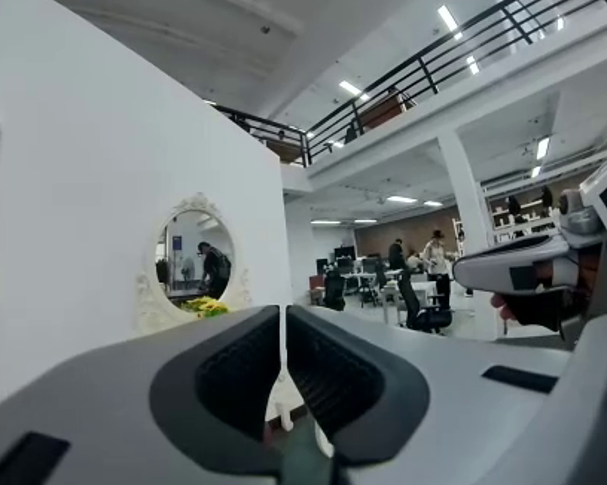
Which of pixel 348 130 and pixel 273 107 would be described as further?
pixel 273 107

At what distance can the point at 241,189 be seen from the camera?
4.689ft

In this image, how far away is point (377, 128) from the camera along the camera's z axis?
9.143 ft

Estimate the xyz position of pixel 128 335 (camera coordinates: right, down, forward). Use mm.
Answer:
(-811, 482, 893)

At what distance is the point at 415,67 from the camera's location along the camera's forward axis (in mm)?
2570

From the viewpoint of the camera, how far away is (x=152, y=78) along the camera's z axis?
1044 millimetres

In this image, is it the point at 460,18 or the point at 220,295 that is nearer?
the point at 220,295

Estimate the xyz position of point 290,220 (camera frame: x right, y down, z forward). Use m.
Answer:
(-0.282, -0.476, 4.997)

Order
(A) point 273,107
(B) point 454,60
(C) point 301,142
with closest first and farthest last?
(B) point 454,60 < (C) point 301,142 < (A) point 273,107

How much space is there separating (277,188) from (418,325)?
110.17 inches

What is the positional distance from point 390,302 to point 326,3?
19.298ft

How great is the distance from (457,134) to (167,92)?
2954 mm

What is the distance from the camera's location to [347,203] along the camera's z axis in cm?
540.7

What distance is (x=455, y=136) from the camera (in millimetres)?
2110

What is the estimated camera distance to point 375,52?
12.077 ft

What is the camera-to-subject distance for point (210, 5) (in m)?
2.469

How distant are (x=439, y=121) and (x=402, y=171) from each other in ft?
5.596

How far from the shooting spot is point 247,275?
4.506 ft

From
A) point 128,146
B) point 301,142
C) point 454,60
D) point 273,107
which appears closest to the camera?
point 128,146

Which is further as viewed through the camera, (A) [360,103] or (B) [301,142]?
(B) [301,142]

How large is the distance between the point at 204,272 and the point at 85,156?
0.907m

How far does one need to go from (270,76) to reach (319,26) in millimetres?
1795

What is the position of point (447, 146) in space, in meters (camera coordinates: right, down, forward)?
(1.691, -1.040, 2.206)
